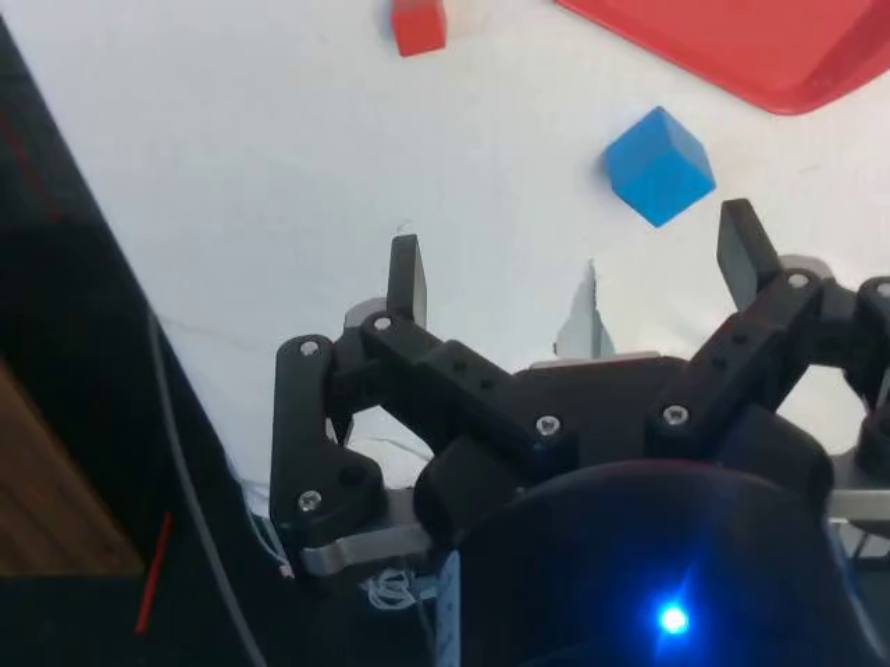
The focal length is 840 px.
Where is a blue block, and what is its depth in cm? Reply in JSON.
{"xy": [657, 163], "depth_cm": 55.0}
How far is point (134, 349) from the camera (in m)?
1.318
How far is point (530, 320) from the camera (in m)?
0.732
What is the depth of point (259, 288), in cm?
71.1
